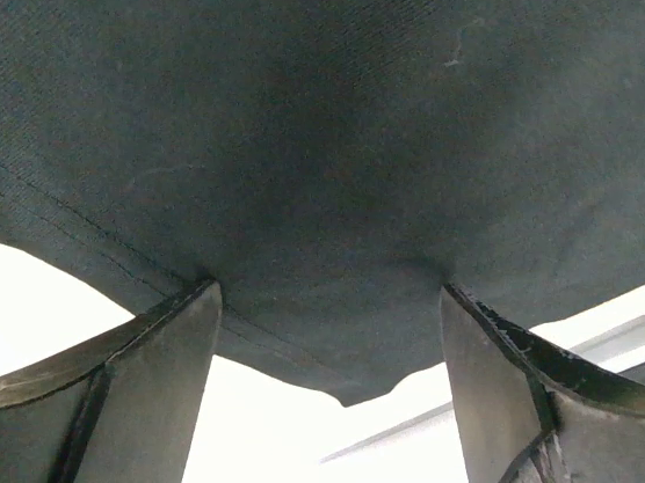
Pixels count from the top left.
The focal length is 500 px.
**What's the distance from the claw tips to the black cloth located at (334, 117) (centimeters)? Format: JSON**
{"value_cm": 6.2}

